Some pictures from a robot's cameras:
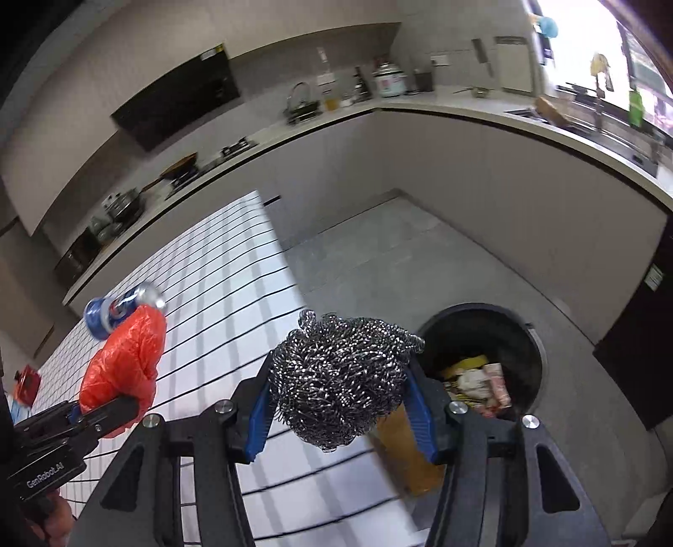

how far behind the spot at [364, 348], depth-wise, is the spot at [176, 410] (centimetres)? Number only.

11.7

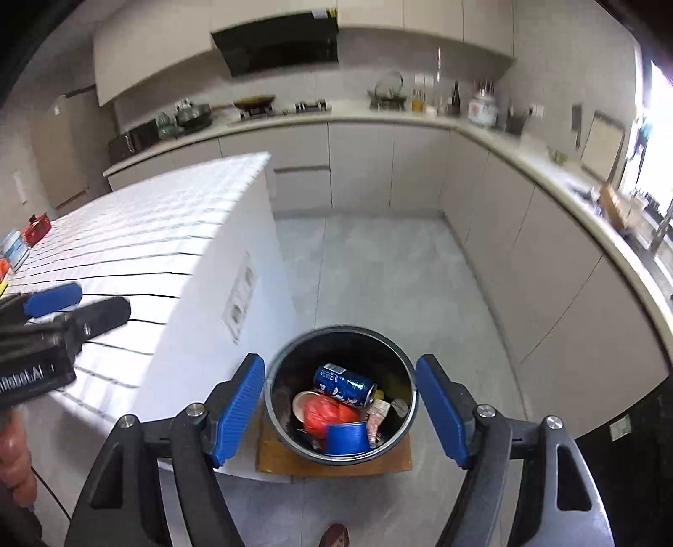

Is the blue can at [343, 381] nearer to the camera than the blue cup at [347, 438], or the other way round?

blue cup

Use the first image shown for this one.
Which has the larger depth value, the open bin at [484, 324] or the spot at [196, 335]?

open bin at [484, 324]

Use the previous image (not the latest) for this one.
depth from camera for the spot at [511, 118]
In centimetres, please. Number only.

66.0

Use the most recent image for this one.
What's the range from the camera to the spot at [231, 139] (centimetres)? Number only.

144.8

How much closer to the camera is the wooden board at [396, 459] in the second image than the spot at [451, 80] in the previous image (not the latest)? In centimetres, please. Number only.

78.3

